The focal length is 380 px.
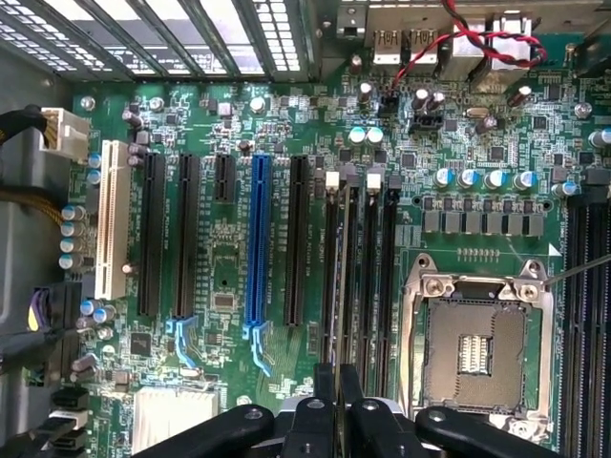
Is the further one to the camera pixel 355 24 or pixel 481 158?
pixel 481 158

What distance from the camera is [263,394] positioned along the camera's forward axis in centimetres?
20.7

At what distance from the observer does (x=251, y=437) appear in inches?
3.36

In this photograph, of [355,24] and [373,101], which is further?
[373,101]

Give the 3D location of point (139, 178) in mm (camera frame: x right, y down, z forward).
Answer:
(-94, -31, 214)

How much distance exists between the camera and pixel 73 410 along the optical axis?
214mm

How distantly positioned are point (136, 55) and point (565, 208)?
0.769 ft

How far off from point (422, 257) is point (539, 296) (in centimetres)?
6.2

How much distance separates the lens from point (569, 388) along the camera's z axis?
191mm

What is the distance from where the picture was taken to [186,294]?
0.677 ft

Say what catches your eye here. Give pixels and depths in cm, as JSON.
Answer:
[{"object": "green motherboard", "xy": [219, 277], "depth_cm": 21.1}, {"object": "open CPU socket", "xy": [474, 348], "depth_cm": 19.7}]

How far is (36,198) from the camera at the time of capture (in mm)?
200

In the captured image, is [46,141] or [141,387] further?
[141,387]

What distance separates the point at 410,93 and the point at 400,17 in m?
0.039

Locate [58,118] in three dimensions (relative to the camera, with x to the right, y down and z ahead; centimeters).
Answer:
(-12.8, -6.0, 19.4)

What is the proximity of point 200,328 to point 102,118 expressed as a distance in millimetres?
135

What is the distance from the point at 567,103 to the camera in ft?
0.641

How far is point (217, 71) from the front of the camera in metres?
0.202
